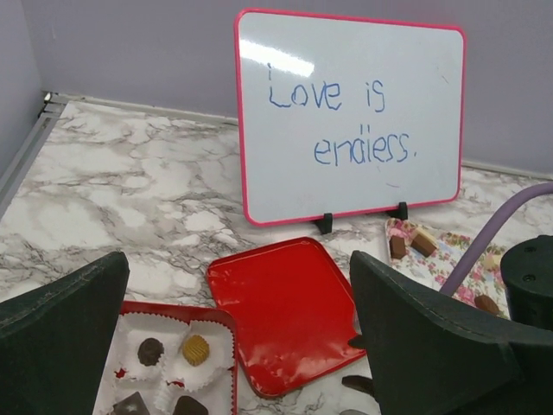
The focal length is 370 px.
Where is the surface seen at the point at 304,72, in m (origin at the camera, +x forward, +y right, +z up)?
(0.544, 0.040, 0.195)

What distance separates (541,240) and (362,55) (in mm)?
423

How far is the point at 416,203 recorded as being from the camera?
0.66m

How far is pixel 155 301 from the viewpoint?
0.45 m

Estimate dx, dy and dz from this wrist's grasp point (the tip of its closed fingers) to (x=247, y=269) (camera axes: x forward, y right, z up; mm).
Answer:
(363, -25, -64)

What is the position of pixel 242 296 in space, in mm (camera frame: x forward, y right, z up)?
(480, -45, -115)

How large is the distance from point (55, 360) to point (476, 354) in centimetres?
9.5

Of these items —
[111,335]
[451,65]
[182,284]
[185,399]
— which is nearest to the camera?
[111,335]

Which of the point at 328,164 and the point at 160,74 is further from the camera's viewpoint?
the point at 160,74

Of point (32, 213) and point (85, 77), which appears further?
point (85, 77)

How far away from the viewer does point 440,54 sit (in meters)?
0.64

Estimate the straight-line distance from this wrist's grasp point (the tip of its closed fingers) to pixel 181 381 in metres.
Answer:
0.29

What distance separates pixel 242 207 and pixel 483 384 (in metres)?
0.48

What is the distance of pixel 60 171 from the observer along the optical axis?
1.785ft

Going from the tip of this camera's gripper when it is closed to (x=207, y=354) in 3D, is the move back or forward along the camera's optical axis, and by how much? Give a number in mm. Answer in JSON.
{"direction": "forward", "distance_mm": 263}

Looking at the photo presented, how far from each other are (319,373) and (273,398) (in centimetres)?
6.3

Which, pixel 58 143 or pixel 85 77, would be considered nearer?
pixel 58 143

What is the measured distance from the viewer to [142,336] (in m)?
0.40

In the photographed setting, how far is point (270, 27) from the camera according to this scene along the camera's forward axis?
0.52 meters

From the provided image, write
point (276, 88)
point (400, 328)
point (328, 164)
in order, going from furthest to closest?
point (328, 164) > point (276, 88) > point (400, 328)

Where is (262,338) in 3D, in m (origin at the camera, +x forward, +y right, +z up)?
(0.449, -0.018, -0.158)

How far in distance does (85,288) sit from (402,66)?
62.1 centimetres

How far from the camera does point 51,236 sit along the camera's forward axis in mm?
468

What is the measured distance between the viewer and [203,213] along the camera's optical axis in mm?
563

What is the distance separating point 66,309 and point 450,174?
0.70m

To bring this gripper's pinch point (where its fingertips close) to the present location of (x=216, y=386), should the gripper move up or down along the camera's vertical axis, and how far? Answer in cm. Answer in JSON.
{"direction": "down", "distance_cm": 16.8}

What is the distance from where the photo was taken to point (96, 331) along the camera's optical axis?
0.12m
